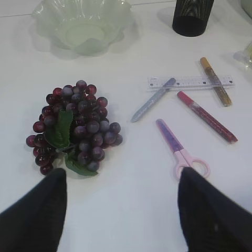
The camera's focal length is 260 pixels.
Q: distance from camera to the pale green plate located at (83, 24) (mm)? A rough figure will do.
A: 623
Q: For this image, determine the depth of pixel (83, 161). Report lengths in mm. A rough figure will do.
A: 364
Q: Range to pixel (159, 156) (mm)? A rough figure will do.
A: 406
